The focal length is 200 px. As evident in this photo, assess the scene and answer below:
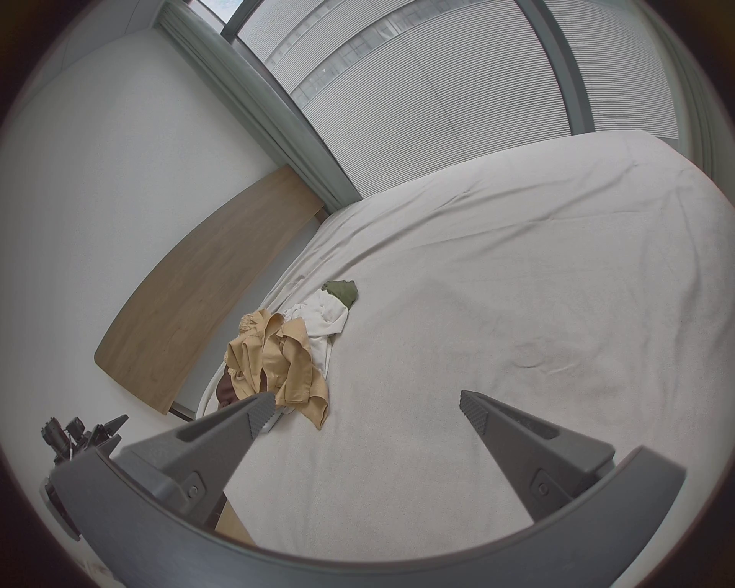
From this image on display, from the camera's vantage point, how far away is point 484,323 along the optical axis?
27.3 centimetres

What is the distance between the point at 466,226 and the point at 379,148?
0.885m

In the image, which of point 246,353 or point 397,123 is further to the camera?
point 397,123

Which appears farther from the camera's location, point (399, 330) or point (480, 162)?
point (480, 162)

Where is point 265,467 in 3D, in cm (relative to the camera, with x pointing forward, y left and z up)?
(29.0, 20.2, -34.3)

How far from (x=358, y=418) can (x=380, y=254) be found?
432 millimetres

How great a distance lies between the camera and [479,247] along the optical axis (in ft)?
1.230

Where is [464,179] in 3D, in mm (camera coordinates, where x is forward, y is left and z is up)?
(636, -366, 435)

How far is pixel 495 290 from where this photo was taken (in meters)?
0.295

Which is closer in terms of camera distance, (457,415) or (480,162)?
(457,415)

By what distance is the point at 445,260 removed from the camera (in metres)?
0.410

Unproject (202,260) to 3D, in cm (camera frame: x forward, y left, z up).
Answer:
(73.7, 74.8, 15.6)

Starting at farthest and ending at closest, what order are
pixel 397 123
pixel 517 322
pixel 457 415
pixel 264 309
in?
pixel 397 123
pixel 264 309
pixel 517 322
pixel 457 415

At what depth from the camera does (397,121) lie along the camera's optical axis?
2.760 feet

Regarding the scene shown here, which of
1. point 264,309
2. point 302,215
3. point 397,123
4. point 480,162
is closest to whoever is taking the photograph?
point 264,309

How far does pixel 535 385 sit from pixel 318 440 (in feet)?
1.102

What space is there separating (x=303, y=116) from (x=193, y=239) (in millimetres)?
981

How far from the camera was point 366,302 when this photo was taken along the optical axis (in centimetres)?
47.1

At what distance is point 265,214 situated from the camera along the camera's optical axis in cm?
99.3

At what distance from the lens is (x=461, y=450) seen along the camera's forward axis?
18.3 cm

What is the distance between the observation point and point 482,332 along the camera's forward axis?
26.6 centimetres

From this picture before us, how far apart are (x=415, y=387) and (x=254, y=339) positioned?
0.354m

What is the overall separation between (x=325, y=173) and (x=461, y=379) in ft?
4.200
